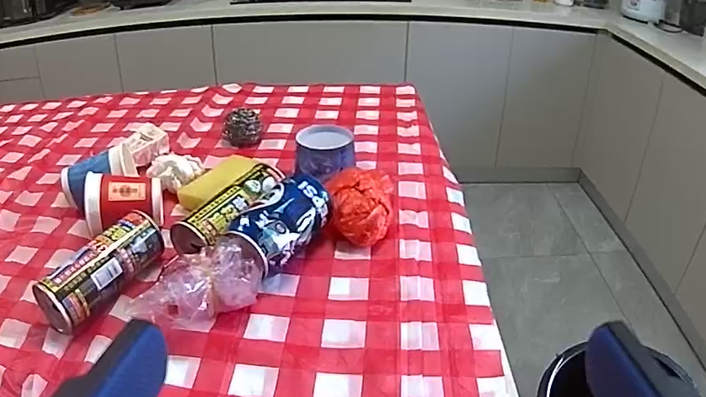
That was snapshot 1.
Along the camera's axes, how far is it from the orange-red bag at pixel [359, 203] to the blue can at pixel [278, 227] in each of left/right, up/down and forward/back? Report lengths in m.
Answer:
Left by 0.066 m, down by 0.019 m and back by 0.060 m.
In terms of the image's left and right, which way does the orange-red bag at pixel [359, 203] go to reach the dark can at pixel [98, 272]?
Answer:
Left.
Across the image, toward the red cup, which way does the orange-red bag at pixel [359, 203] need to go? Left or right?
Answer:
Left.
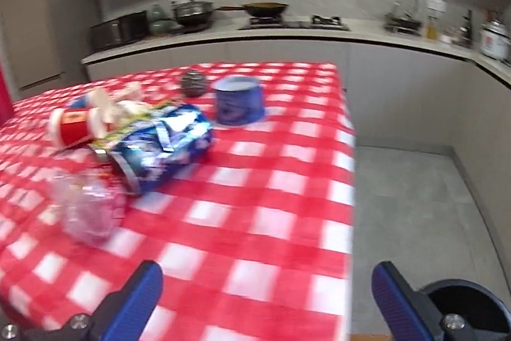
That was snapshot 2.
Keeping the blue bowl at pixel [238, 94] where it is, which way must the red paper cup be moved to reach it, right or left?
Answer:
Right.
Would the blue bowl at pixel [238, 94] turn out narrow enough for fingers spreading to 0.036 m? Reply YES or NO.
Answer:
NO.
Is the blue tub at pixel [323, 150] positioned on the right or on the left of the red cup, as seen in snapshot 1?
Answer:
Right.
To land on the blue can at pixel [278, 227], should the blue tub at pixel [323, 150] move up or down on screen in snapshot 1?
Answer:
Down.
